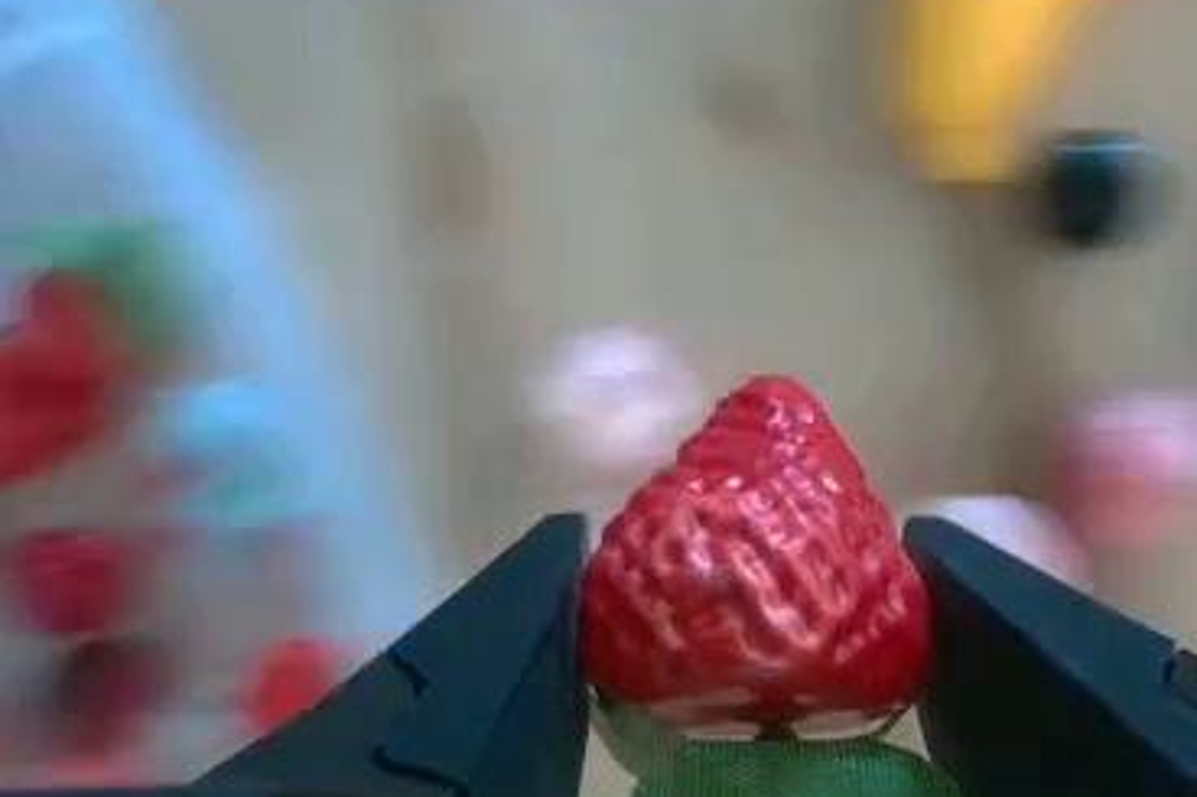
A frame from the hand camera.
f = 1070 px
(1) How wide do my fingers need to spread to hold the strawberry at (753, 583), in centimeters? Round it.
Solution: 3 cm
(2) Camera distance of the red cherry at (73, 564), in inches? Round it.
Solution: 9 in
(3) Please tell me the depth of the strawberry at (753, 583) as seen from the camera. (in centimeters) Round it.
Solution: 8 cm
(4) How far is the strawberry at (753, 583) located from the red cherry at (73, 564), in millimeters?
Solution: 193 mm
